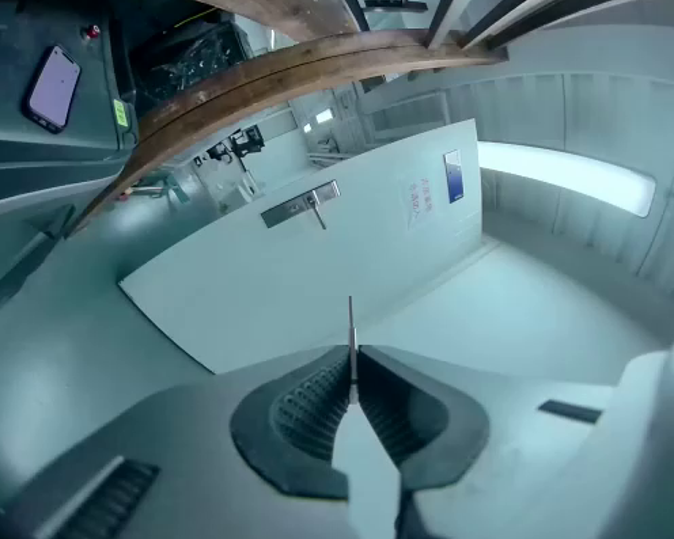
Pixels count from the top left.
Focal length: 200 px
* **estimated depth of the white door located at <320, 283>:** 1.041 meters.
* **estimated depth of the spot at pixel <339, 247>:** 0.972 meters.
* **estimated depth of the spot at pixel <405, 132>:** 2.047 meters.
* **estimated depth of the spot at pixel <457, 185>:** 0.985 meters.
